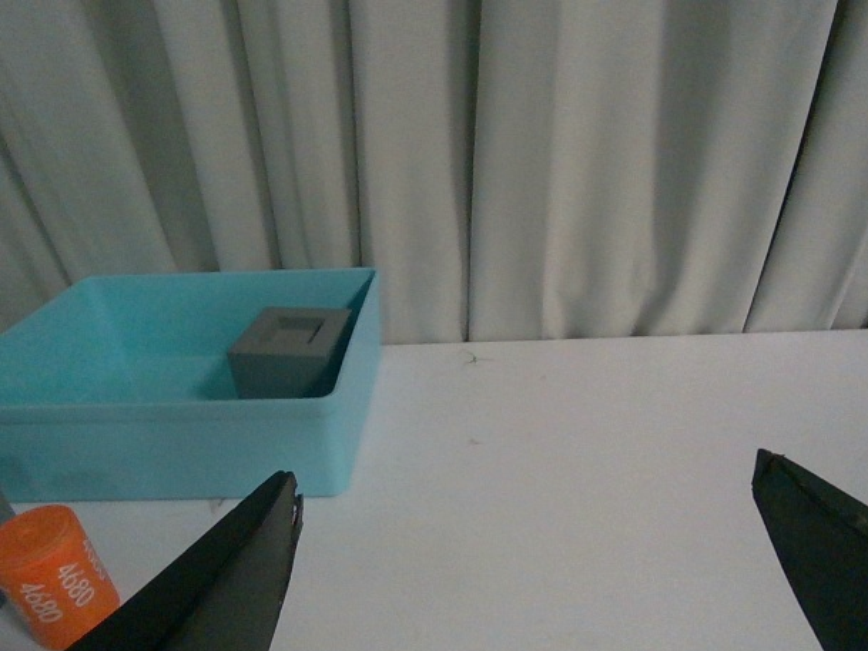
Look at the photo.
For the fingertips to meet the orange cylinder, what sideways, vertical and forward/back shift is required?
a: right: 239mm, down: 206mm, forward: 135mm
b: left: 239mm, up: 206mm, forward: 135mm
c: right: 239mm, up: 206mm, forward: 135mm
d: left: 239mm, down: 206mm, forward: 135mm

d: left: 239mm, down: 206mm, forward: 135mm

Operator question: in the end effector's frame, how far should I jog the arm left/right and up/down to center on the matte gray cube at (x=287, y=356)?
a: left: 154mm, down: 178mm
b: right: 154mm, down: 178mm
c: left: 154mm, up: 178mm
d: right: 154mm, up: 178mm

a: left: 154mm, down: 178mm

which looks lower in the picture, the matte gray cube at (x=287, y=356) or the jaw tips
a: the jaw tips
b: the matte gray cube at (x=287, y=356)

a: the jaw tips

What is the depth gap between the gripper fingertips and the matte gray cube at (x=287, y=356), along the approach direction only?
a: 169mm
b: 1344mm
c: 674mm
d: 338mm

d: 338mm

